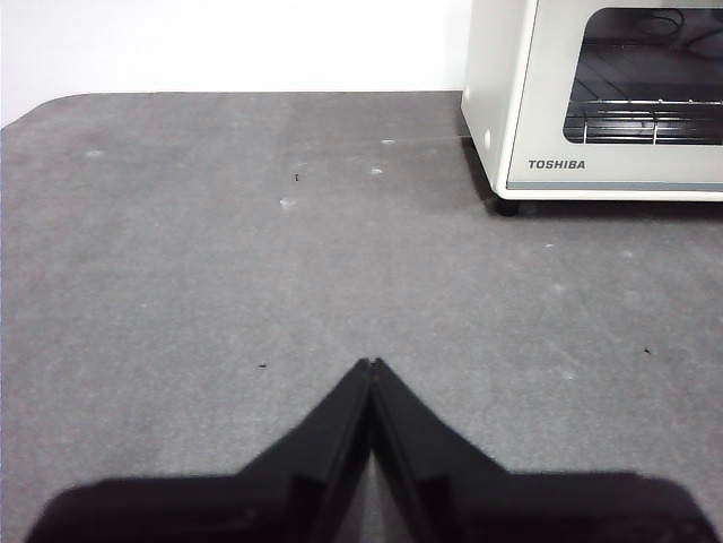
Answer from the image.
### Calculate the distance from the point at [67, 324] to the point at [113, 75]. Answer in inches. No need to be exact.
20 in

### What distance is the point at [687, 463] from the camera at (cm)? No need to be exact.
23 cm

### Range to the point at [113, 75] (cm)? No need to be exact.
68 cm

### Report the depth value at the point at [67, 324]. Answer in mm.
306 mm

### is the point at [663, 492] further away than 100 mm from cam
no

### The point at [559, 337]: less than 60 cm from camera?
yes

